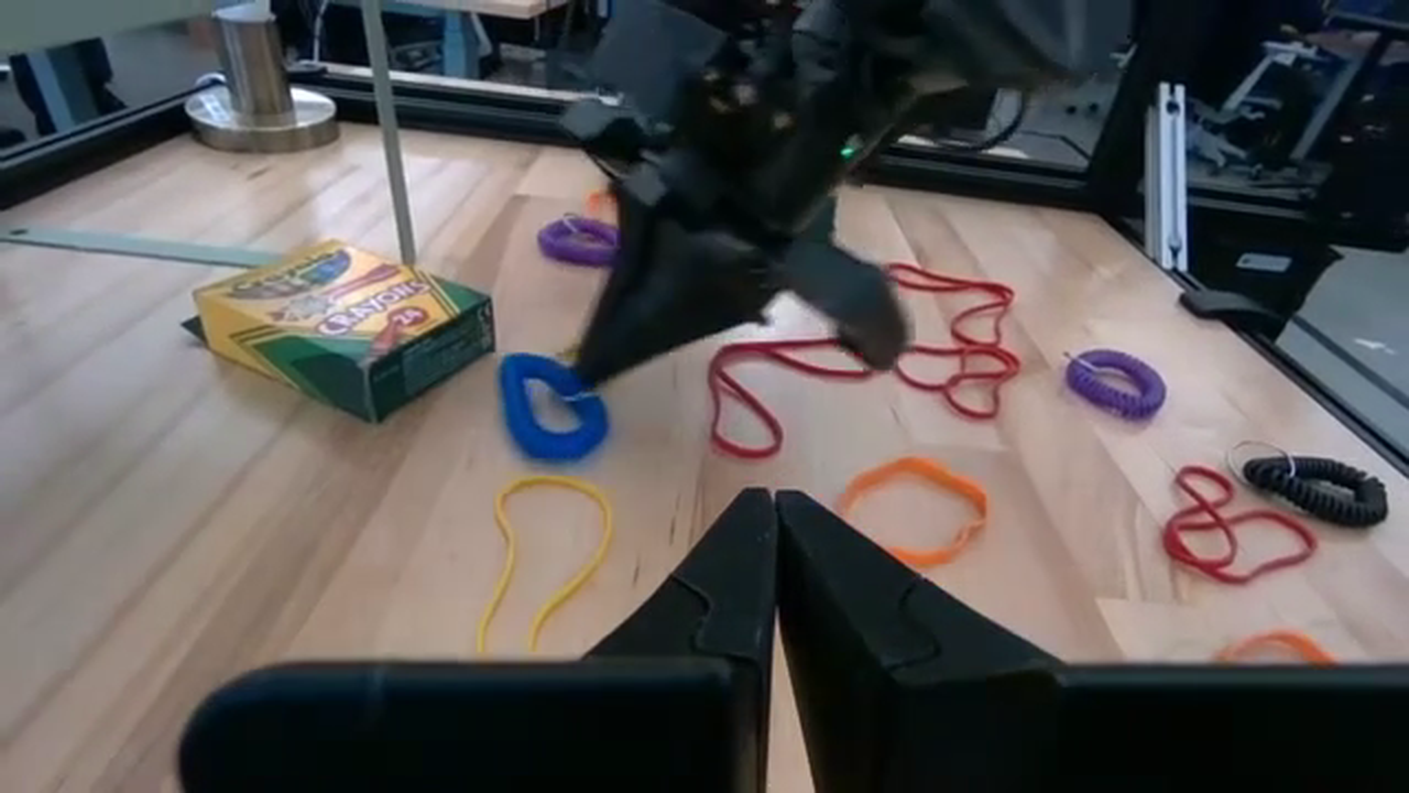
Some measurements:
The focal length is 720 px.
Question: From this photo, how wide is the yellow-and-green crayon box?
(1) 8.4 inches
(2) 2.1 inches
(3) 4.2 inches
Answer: 3

